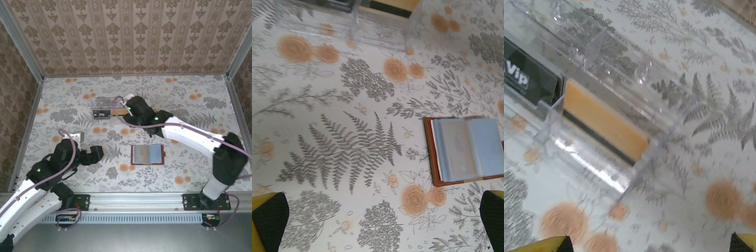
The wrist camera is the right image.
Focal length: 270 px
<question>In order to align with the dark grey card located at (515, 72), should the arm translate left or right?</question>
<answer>Left</answer>
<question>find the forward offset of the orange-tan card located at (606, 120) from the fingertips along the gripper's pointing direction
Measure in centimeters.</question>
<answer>15.3 cm</answer>
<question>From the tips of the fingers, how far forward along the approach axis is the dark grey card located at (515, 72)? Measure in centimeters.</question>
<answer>18.1 cm</answer>
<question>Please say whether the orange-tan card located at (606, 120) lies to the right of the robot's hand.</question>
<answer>No</answer>
